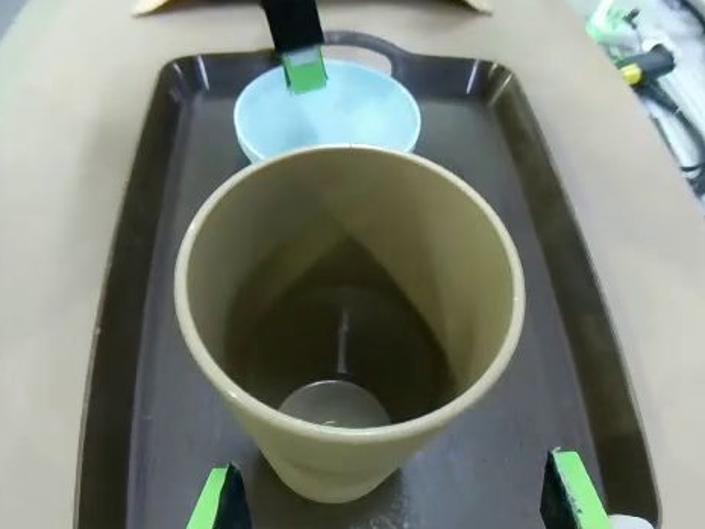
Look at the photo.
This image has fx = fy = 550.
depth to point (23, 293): 307 mm
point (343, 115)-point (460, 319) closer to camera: Point (460, 319)
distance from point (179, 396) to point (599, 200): 326 mm
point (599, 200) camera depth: 391 mm
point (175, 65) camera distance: 404 mm
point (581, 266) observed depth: 319 mm
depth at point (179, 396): 277 mm
